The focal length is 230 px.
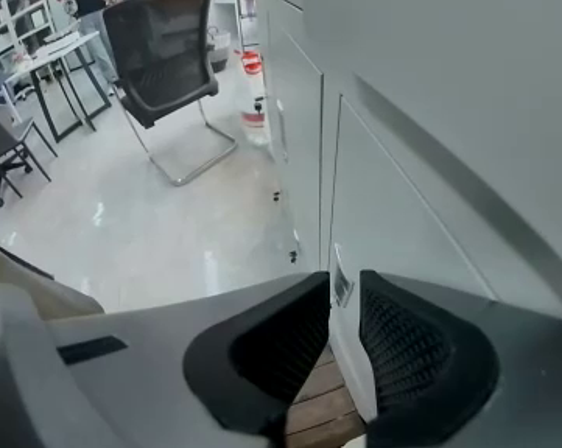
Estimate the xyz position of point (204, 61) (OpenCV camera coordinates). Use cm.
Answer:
(-45.7, -82.7, 107.8)

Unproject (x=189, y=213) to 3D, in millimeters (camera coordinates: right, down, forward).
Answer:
(-482, -40, 1267)

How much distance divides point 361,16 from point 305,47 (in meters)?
0.085

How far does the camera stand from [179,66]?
1018 millimetres

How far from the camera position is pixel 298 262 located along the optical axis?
1.003m

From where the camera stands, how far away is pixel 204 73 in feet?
3.652

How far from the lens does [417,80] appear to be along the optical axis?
0.049 m

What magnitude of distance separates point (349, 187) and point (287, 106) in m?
0.200

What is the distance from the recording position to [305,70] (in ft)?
0.498

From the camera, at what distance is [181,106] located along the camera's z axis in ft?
3.692

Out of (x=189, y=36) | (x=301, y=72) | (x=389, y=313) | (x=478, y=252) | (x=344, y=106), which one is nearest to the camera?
(x=478, y=252)

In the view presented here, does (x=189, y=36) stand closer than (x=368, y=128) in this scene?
No

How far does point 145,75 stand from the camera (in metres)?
0.955

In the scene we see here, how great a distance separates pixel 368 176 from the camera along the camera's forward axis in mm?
113

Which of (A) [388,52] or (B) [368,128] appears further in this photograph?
(B) [368,128]

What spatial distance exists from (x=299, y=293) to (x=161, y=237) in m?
1.266

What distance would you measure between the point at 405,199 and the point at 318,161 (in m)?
0.116

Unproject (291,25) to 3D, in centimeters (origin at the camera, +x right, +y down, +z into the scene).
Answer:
(0.0, -16.9, 15.9)

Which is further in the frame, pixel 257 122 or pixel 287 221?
pixel 257 122

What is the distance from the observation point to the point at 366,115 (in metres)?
0.098

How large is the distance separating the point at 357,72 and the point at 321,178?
115mm

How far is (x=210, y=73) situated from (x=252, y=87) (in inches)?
9.76

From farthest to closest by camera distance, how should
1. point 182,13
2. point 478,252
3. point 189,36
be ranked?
point 189,36, point 182,13, point 478,252
